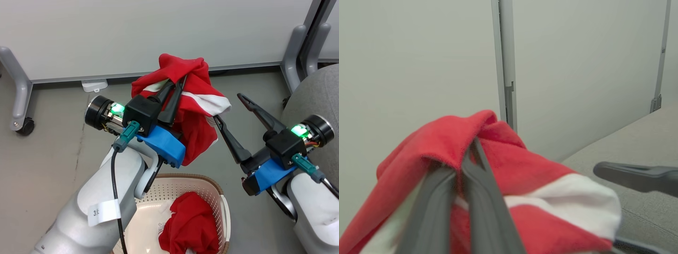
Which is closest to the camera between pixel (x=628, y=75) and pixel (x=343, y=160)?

pixel (x=343, y=160)

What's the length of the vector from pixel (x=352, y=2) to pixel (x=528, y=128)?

67.6 cm

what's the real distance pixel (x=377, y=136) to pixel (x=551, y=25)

67.8 cm

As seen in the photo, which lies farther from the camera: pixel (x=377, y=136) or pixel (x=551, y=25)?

pixel (x=551, y=25)

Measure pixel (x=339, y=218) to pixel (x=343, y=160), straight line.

16.2 cm

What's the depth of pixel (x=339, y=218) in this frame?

51.3 cm

